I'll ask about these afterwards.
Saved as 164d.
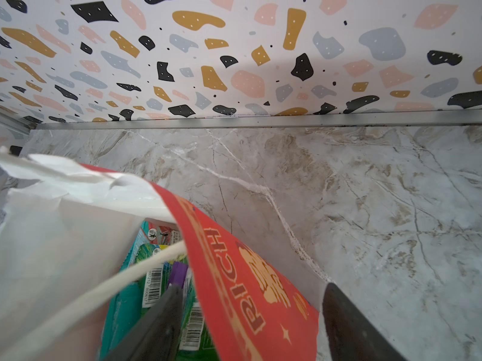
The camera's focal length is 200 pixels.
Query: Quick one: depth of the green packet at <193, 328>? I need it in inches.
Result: approximately 8.7 inches
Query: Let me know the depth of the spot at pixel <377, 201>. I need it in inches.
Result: approximately 10.9 inches
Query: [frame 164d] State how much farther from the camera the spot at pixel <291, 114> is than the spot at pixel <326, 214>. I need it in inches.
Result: approximately 3.7 inches
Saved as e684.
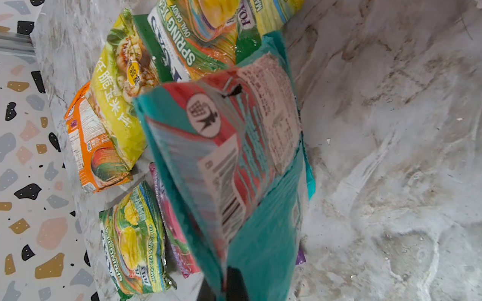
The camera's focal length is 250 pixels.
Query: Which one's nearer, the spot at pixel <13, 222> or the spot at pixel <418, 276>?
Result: the spot at pixel <418, 276>
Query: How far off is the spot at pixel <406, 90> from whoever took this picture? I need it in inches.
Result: approximately 6.7 inches
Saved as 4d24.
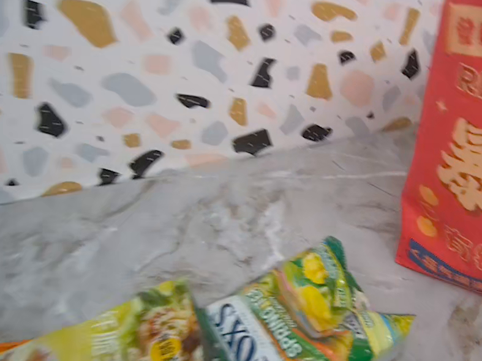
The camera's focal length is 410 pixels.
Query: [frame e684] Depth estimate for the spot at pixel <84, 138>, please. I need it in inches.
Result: approximately 14.5 inches
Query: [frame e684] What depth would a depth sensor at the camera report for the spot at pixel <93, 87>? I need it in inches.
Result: approximately 12.0 inches
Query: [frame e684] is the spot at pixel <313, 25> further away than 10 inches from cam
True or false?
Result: false
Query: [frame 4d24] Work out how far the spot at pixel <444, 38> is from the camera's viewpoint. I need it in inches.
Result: approximately 10.1 inches
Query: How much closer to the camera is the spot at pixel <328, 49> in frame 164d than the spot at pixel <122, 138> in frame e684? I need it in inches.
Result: 1.7 inches
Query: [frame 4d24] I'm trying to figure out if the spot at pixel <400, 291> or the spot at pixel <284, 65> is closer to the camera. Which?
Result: the spot at pixel <400, 291>
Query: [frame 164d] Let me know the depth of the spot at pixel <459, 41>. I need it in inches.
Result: approximately 8.4 inches
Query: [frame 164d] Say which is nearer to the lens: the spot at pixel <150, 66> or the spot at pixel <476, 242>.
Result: the spot at pixel <476, 242>
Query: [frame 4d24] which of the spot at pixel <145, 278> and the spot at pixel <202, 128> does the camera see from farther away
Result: the spot at pixel <202, 128>
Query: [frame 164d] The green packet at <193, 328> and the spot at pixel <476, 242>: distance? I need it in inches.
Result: approximately 13.6 inches
